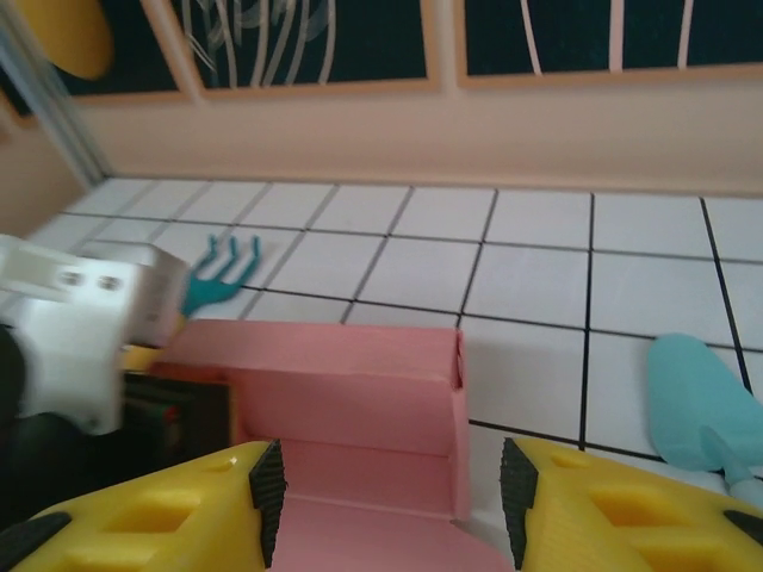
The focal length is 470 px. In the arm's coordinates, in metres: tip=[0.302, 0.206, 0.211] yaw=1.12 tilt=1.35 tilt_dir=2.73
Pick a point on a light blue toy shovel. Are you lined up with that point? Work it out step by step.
Light blue toy shovel: at (706, 420)
Going straight down, the gripper lands: below the picture
Offset right in the picture ≈ 0.165 m
Offset up in the picture ≈ 0.119 m
Picture right, in the arm's axes = (cos(yaw), sin(yaw)) = (cos(1.12), sin(1.12)) = (0.436, 0.900)
Picture up, in the arm's axes = (-sin(yaw), cos(yaw)) = (-0.900, 0.436)
Move = offset right × picture right + offset up × picture up = 0.165 × (0.436, 0.900) + 0.119 × (-0.900, 0.436) = (-0.035, 0.200) m
Goal = tip + move = (0.302, 0.206) + (-0.035, 0.200) = (0.267, 0.406) m
Distance to move = √((-0.035)² + 0.200²) = 0.203 m
Lined up (within 0.02 m)? 0.203 ≥ 0.02, so no
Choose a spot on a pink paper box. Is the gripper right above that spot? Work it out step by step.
Pink paper box: at (372, 515)
Going straight down, the gripper lands: below the picture
Offset right in the picture ≈ -0.042 m
Offset up in the picture ≈ 0.083 m
Picture right, in the arm's axes = (cos(yaw), sin(yaw)) = (cos(1.12), sin(1.12)) = (0.436, 0.900)
Picture up, in the arm's axes = (-sin(yaw), cos(yaw)) = (-0.900, 0.436)
Move = offset right × picture right + offset up × picture up = -0.042 × (0.436, 0.900) + 0.083 × (-0.900, 0.436) = (-0.093, -0.002) m
Goal = tip + move = (0.302, 0.206) + (-0.093, -0.002) = (0.209, 0.204) m
Distance to move = √((-0.093)² + (-0.002)²) = 0.093 m
Lined up (within 0.02 m)? 0.093 ≥ 0.02, so no
